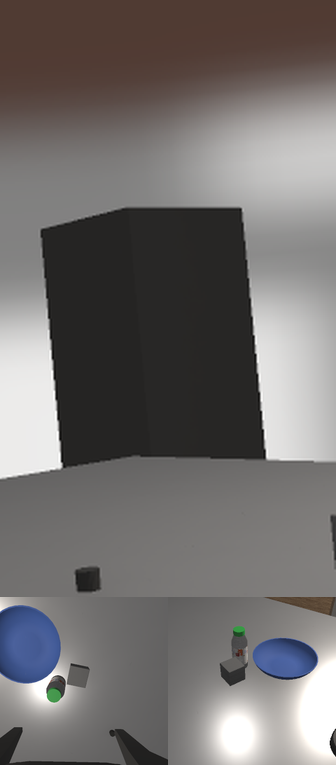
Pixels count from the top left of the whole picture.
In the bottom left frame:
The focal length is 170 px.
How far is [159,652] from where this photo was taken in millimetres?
473

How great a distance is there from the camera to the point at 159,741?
533 millimetres

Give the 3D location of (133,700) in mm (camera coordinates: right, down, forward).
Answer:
(136, 55, 497)

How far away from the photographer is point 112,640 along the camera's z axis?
17.98 inches

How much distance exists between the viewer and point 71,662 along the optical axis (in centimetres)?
46.1

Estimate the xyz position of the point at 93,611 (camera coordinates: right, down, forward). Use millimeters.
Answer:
(22, -167, 439)

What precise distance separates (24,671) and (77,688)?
149 millimetres

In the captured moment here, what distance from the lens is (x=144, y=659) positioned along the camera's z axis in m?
0.473

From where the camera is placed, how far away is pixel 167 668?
48.3 cm

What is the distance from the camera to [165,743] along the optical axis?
535 millimetres

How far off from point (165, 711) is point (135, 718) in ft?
0.281

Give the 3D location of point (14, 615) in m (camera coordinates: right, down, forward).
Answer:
(-0.163, -0.153, 0.407)

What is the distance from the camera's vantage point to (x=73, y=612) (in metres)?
0.436

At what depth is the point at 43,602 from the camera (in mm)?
426

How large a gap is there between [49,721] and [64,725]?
4.4 centimetres
